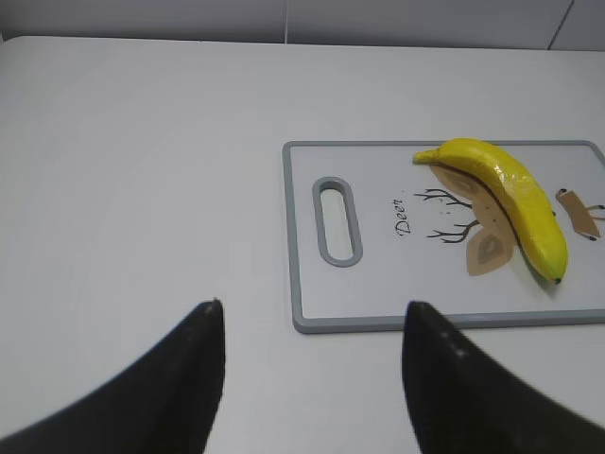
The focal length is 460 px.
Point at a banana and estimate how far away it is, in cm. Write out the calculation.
Pixel: (522, 198)
Edges: (444, 142), (568, 251)
Apparent size = √((568 − 444)² + (251 − 142)²) = 165 px
True size ≈ 16.1 cm
Depth = focal length × true size ÷ apparent size = 460 × 16.1 ÷ 165 = 44.9 cm
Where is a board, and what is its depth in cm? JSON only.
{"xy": [427, 240], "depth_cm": 43.5}
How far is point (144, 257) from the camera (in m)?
0.413
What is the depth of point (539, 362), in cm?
36.6
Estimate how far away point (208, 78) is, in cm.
60.1
